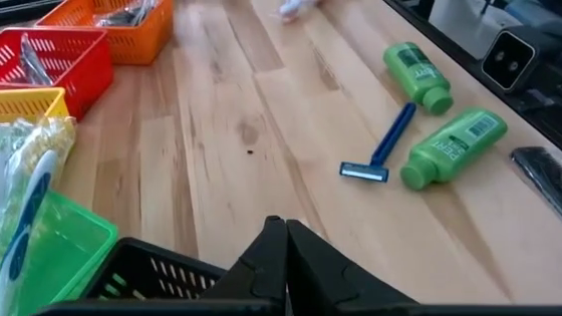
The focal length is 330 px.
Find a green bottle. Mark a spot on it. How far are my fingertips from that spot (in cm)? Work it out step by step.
Where the fingertips would meet: at (284, 241), depth ≈ 11.0 cm
Green bottle: at (461, 140), depth ≈ 26.5 cm
Ahead = object depth − fingertip depth = 26.5 − 11.0 = 15.5 cm
Right of the fingertips ≈ 16.0 cm
Down from the fingertips ≈ -5.5 cm
Straight-line distance = √(ahead² + right² + down²) = √(15.5² + 16.0² + (-5.5)²) = 22.9 cm
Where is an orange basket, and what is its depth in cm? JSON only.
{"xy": [137, 41], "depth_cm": 40.8}
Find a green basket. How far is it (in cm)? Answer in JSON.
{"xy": [68, 250], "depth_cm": 26.2}
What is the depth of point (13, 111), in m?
0.34
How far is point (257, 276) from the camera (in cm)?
6.7
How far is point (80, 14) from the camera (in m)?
0.48
